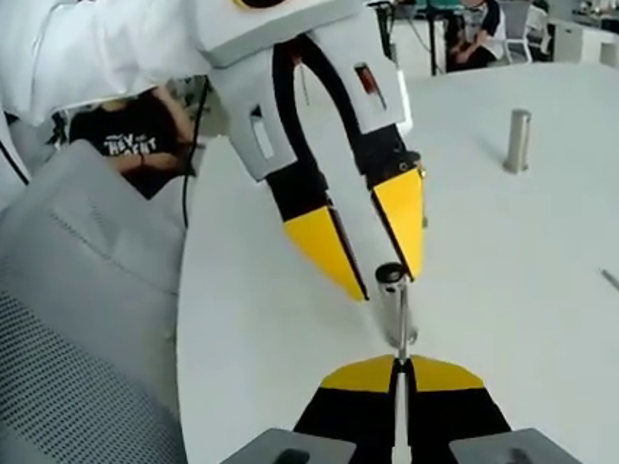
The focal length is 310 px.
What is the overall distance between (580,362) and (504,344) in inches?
2.03

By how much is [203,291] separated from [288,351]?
105 millimetres

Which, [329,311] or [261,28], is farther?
[329,311]

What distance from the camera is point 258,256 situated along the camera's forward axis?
265 mm

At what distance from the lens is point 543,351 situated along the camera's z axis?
129 millimetres

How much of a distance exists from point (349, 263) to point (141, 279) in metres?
0.227

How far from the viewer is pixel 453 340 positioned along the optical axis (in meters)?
0.159

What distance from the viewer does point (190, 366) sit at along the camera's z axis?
198 millimetres

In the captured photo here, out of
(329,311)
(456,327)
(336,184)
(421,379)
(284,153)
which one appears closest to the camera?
(421,379)

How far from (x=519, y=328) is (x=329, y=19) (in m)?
0.198

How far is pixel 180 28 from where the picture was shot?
3.95 inches

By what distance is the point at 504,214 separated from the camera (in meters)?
0.217

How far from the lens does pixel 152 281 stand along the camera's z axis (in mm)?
272

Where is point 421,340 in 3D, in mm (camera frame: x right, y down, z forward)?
(64, 66, 166)

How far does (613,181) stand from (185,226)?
48.7 centimetres

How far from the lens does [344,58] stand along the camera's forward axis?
0.400 feet

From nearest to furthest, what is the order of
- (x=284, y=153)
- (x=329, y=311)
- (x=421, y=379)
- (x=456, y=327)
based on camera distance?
1. (x=421, y=379)
2. (x=284, y=153)
3. (x=456, y=327)
4. (x=329, y=311)

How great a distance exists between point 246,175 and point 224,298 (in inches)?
7.74

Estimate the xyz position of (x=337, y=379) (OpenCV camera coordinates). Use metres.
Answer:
(0.007, 0.047, 0.090)

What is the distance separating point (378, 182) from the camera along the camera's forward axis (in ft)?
0.405

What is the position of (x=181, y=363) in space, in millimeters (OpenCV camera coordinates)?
(-101, 96, 202)

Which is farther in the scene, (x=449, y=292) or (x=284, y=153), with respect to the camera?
(x=449, y=292)

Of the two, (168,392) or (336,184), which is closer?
(168,392)
